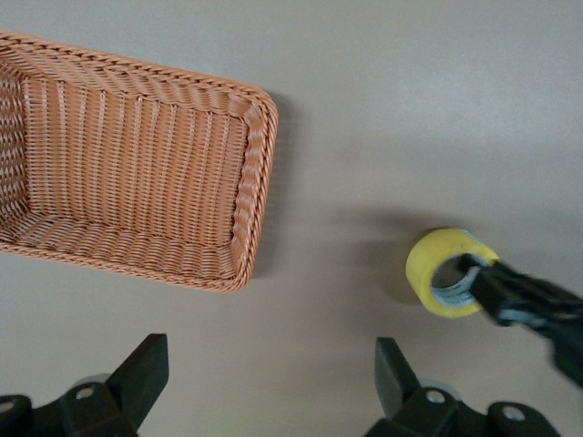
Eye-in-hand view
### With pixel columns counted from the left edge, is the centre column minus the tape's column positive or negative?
Negative.

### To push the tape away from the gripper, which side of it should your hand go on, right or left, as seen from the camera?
Left.

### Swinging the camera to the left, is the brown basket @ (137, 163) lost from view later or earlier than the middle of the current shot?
Later.

